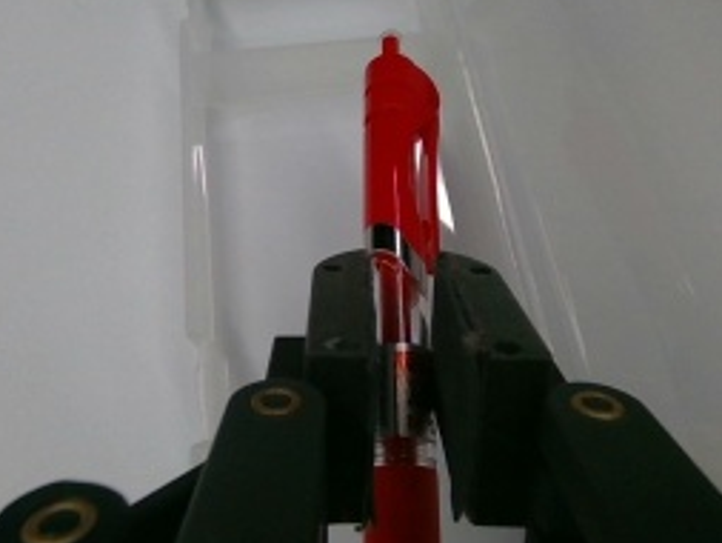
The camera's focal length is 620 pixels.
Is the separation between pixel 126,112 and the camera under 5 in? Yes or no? no
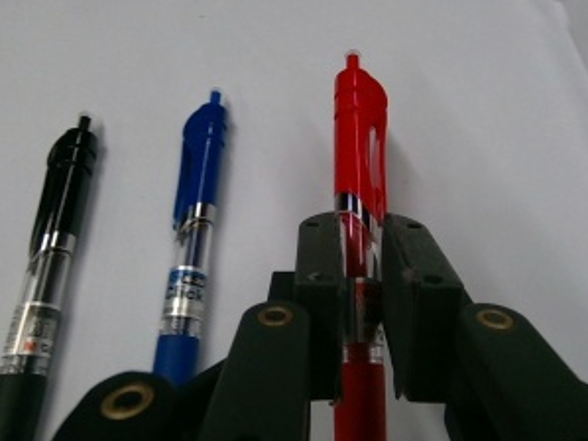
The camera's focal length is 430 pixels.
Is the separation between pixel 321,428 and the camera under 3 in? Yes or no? no
